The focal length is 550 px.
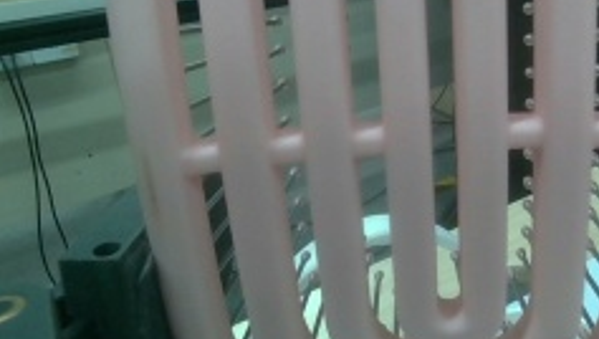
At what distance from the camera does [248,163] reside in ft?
0.214

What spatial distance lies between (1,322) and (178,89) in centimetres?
3.4

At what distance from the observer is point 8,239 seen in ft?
4.991

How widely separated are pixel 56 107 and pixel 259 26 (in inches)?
49.99

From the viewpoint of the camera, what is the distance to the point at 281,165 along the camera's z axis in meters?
0.065

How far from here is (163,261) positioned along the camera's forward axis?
0.075 metres

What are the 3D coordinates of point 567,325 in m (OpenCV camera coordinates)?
(0.033, 0.019, 0.065)

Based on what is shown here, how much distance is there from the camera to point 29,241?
58.63 inches

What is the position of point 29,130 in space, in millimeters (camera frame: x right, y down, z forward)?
(-550, -83, 1207)

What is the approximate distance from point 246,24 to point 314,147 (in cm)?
1.6

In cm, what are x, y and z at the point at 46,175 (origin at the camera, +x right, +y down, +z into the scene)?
(-53.8, 1.2, 126.6)

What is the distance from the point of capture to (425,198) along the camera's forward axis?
6.4cm

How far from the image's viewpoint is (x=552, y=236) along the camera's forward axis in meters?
0.063

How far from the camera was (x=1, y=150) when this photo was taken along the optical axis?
3.934 feet

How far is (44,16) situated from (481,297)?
885mm

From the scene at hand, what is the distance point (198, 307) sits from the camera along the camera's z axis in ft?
0.250

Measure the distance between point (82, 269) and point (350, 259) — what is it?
0.033 meters
